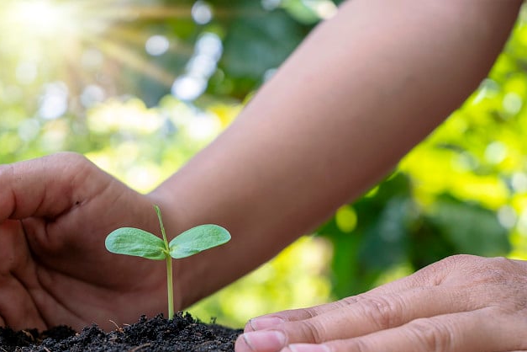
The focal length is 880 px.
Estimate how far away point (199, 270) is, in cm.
52.0
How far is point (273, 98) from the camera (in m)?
0.521
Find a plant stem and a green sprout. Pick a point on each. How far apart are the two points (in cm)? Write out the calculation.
Plant stem: at (167, 266), depth ≈ 39.3 cm
Green sprout: at (166, 248), depth ≈ 38.4 cm
Offset across the image ≈ 0.8 cm
Depth offset = 39.3 − 38.4 = 0.9 cm
Straight-line distance = √(offset across the image² + depth offset²) = √(0.8² + 0.9²) = 1.2 cm
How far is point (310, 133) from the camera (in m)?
0.510
